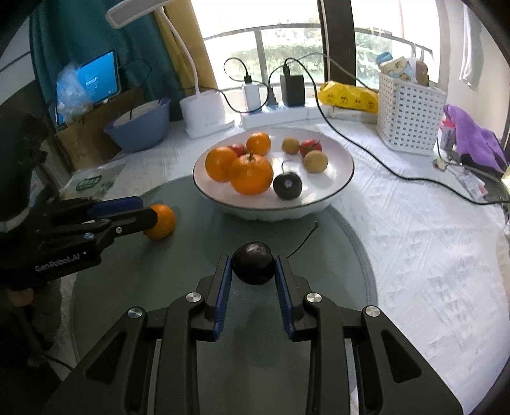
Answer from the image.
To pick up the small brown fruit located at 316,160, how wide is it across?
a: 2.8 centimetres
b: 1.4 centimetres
a
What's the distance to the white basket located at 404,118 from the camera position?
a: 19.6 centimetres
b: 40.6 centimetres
a
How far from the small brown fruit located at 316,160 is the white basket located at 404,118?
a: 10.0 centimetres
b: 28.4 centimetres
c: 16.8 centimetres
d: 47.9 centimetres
c
